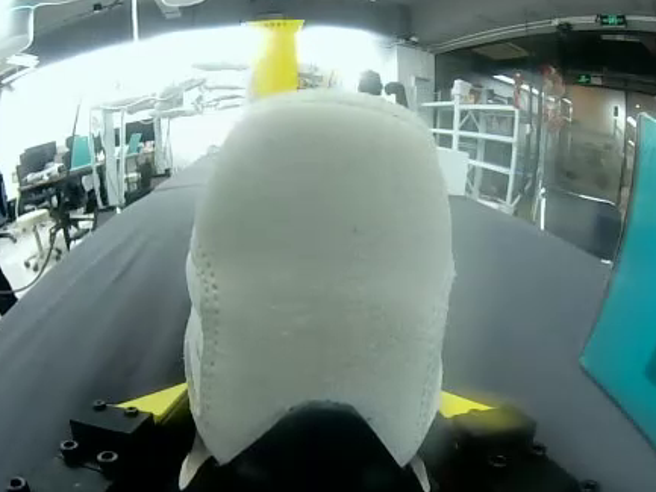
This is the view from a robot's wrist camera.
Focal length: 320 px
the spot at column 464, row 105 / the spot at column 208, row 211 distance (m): 4.6
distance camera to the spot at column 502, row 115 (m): 3.4
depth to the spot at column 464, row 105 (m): 3.7
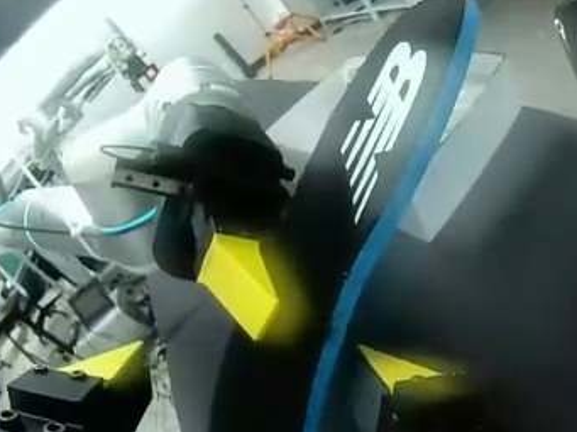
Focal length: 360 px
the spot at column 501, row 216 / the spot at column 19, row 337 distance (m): 2.9
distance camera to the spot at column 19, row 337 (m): 2.0
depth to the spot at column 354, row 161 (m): 0.1
